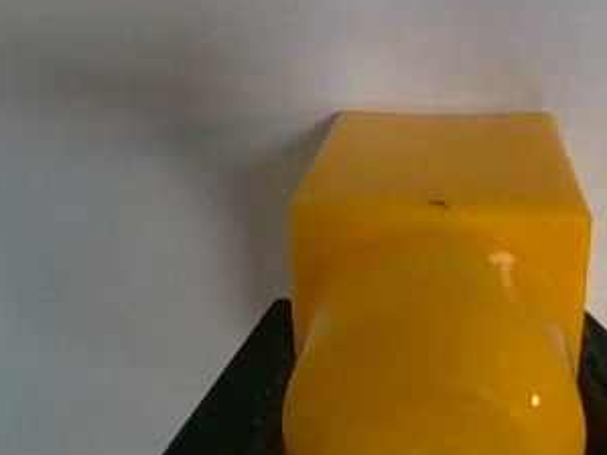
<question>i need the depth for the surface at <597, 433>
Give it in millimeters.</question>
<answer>81</answer>
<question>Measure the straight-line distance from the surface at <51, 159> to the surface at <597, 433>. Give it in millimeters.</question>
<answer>91</answer>
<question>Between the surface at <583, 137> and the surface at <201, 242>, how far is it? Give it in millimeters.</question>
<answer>61</answer>
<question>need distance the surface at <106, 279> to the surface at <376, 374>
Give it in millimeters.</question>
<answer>78</answer>
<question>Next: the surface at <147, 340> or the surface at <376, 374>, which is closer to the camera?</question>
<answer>surface at <376, 374></answer>
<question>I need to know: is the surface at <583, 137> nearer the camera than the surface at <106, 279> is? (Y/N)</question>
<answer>Y</answer>
